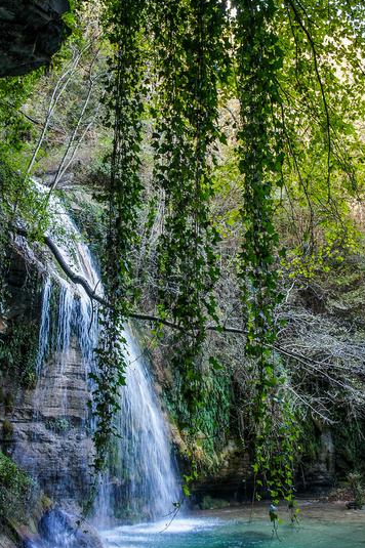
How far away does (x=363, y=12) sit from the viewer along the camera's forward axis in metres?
4.58

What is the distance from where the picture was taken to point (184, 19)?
3289mm

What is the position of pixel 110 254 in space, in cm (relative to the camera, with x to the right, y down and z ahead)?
(-45, -12, 350)

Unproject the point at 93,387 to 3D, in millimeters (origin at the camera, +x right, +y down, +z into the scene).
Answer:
(-1408, 1809, 8909)

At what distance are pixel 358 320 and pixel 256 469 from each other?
37.9 ft

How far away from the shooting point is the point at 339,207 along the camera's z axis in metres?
5.96

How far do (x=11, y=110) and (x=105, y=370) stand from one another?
4379 millimetres

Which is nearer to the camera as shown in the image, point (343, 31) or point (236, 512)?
point (343, 31)

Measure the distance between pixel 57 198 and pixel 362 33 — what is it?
7.14 m

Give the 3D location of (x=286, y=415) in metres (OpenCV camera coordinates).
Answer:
(0.77, 1.04, 4.08)

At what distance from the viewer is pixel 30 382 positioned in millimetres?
8271

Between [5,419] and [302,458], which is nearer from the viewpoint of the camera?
[5,419]

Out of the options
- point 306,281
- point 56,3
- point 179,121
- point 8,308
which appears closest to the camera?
point 179,121

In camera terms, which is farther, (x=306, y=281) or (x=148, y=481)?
(x=306, y=281)

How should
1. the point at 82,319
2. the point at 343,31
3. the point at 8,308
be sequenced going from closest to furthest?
the point at 343,31 → the point at 8,308 → the point at 82,319

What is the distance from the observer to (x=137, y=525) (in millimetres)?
9020

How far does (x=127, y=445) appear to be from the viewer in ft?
30.3

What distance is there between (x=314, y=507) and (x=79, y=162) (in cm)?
913

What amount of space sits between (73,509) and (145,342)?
11.2ft

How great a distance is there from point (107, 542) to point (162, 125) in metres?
6.60

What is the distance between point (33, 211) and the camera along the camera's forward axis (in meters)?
6.99

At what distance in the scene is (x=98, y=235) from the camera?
35.1 feet

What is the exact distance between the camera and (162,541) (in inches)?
307
